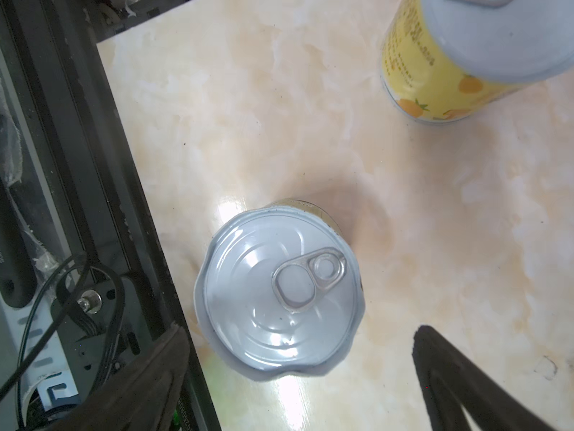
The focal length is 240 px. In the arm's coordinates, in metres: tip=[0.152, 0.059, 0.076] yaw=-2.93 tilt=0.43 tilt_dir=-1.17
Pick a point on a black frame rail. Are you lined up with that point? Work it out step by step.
Black frame rail: pixel (79, 149)
Spot straight below the gripper: (297, 328)
Error right in the image ≈ -0.159 m
Error up in the image ≈ 0.084 m
Image right, in the arm's axes = (cos(yaw), sin(yaw)) = (cos(-2.93), sin(-2.93)) = (-0.978, -0.210)
Image up, in the arm's axes = (-sin(yaw), cos(yaw)) = (0.210, -0.978)
Move = error right × image right + error up × image up = -0.159 × (-0.978, -0.210) + 0.084 × (0.210, -0.978) = (0.173, -0.049) m
Target = tip + move = (0.152, 0.059) + (0.173, -0.049) = (0.325, 0.010) m
Length of the move = √(0.173² + (-0.049)²) = 0.180 m
Lined up (within 0.02 m)? 0.180 ≥ 0.02, so no
